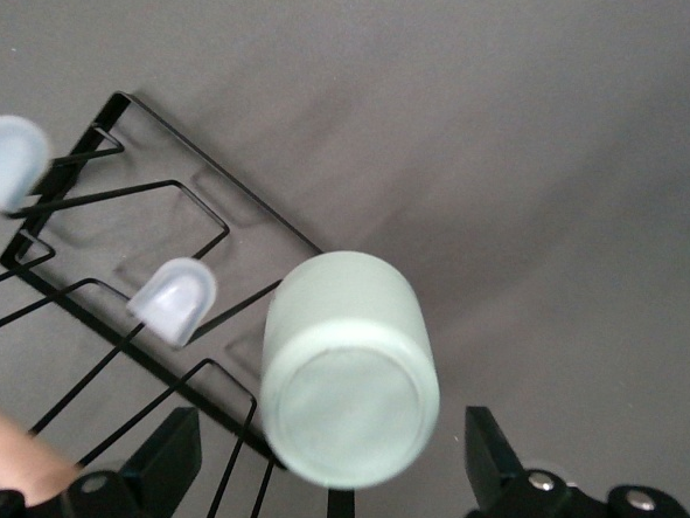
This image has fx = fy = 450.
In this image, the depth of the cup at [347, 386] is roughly 5.4 inches.
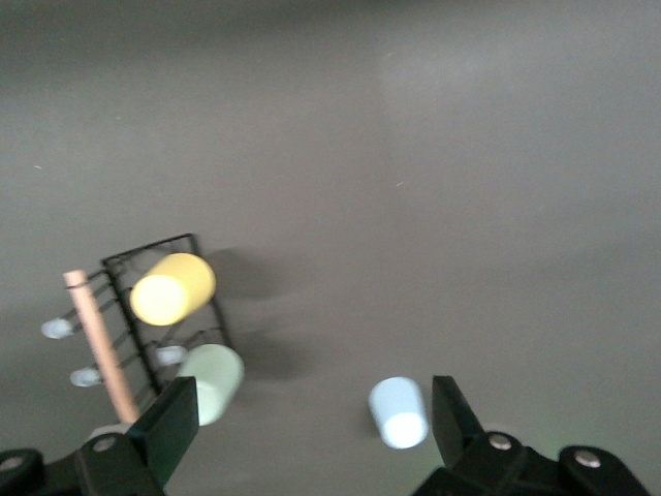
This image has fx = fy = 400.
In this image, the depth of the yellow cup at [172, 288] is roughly 16.9 inches.
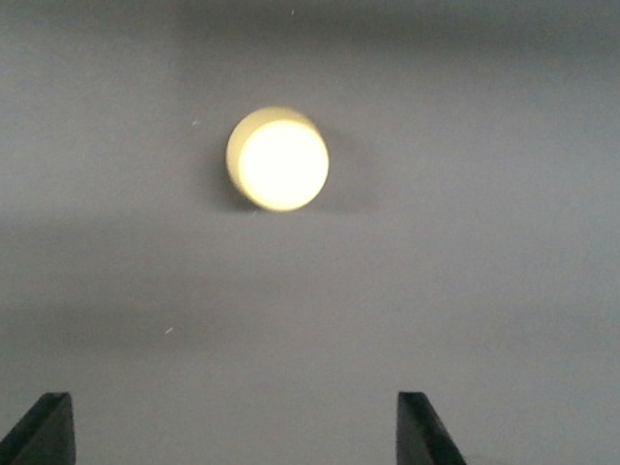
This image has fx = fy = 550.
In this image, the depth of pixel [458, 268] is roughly 18.7 inches.
